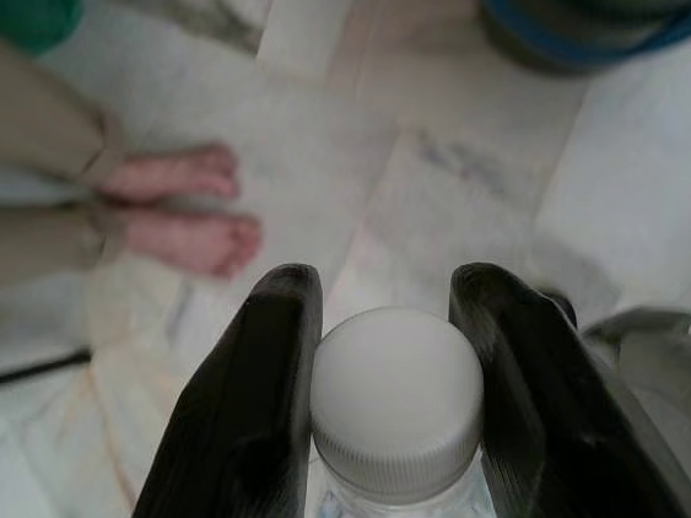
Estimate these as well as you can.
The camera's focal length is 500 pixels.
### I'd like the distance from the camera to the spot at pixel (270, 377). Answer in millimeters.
64

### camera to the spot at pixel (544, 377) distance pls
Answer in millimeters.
63

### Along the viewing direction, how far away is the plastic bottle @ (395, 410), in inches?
2.9

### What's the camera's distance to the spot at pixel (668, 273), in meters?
0.557

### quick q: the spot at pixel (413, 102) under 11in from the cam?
No.

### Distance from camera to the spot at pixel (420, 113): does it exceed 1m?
No.

